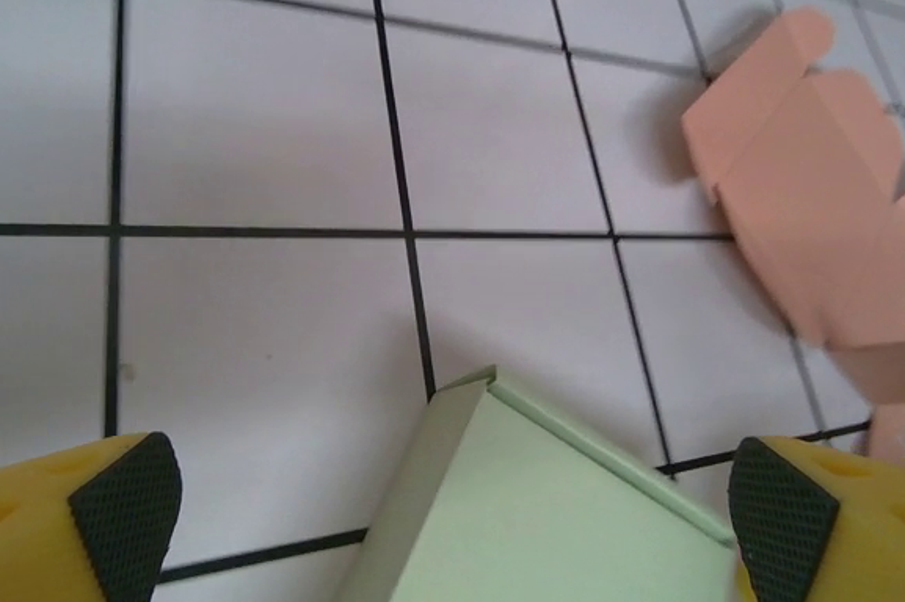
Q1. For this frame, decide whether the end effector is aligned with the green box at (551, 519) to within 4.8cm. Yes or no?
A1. no

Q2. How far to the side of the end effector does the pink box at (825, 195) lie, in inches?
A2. right: 8.5in

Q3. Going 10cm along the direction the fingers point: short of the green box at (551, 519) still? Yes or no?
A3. no

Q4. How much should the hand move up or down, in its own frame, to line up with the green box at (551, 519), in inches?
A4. down: 3.1in

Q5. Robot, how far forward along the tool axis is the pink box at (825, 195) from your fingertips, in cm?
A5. approx. 26.2cm

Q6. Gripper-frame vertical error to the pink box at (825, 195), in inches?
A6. down: 2.5in

